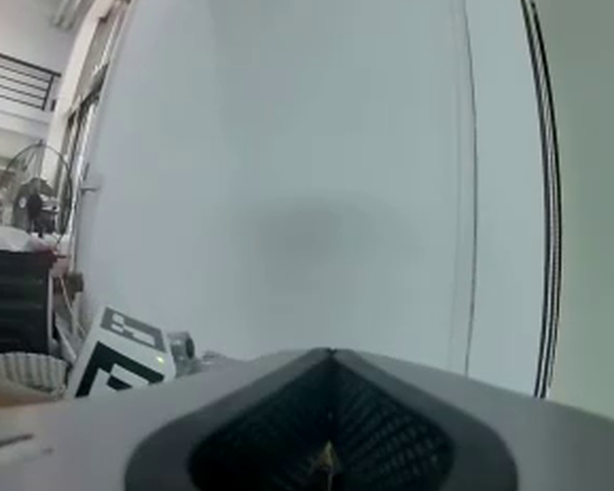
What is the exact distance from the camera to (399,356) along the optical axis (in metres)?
0.509

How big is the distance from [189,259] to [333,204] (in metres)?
0.539

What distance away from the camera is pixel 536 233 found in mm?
359

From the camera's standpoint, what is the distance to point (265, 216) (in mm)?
746

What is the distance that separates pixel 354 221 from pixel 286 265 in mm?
191

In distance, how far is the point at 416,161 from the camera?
1.674ft

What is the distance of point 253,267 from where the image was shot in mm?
764

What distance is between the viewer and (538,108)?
35.8 centimetres

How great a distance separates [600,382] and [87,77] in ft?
19.458

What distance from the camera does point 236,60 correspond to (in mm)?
888

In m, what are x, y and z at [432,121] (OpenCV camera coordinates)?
(0.214, -0.207, 0.491)

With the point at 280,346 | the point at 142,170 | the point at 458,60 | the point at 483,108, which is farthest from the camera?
the point at 142,170

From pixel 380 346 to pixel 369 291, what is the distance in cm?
9.6

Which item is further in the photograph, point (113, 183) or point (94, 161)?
point (94, 161)

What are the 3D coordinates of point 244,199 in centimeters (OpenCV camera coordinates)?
(-15.9, -11.3, 80.1)

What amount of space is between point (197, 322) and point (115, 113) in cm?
145.8

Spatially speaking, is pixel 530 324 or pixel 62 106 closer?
pixel 530 324

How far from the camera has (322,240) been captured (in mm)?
634

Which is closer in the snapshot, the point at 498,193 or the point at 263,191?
the point at 498,193

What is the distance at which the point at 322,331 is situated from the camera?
2.037 ft

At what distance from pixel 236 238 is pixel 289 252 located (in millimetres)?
189

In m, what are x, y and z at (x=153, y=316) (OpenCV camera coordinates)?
(-0.539, 0.259, 1.094)

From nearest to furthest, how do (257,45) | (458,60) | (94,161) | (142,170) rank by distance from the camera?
1. (458,60)
2. (257,45)
3. (142,170)
4. (94,161)
